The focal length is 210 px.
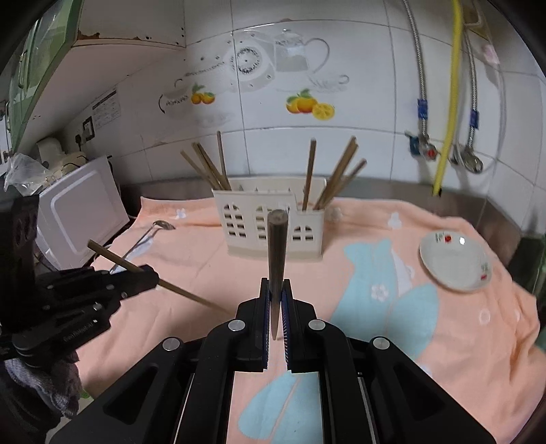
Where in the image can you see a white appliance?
[78, 208]

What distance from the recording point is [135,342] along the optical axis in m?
0.254

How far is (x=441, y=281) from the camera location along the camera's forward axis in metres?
0.276

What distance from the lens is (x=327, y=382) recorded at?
0.155ft

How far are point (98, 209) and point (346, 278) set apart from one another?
26.20 inches

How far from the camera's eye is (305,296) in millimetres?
324

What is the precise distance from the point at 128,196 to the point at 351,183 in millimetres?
687

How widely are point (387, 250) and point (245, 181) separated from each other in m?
0.320

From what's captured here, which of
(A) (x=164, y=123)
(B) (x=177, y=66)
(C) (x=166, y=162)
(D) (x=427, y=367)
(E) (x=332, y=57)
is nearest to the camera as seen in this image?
(D) (x=427, y=367)

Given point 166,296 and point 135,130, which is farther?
point 135,130

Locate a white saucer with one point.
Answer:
(456, 261)

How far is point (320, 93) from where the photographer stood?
0.347m

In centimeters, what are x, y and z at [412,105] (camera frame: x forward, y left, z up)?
(30.3, -28.9, 26.1)

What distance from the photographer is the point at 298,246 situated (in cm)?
37.7

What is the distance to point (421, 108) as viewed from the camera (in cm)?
27.4

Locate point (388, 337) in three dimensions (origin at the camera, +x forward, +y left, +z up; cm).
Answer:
(23.9, -16.6, -15.0)

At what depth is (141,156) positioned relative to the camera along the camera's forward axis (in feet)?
1.719

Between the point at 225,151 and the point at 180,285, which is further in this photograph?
the point at 225,151

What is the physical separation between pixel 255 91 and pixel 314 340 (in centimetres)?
45.6
